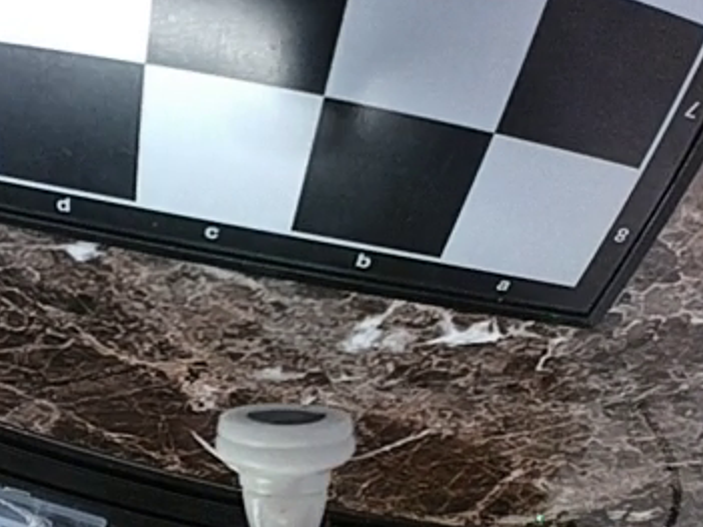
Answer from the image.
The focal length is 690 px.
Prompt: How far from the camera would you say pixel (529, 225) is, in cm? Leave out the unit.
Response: 13.6

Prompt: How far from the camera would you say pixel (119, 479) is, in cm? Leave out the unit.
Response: 24.9

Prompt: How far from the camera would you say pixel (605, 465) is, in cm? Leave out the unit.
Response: 23.7

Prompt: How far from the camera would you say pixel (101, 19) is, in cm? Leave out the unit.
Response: 10.4

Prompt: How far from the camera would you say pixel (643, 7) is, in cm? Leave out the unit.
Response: 10.3

